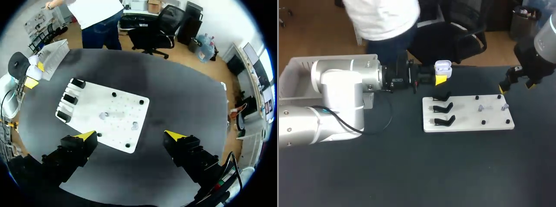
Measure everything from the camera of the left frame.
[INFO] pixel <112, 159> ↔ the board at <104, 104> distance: 16.0 cm
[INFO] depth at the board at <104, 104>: 25.5 cm
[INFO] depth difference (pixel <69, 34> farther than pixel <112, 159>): 170.0 cm
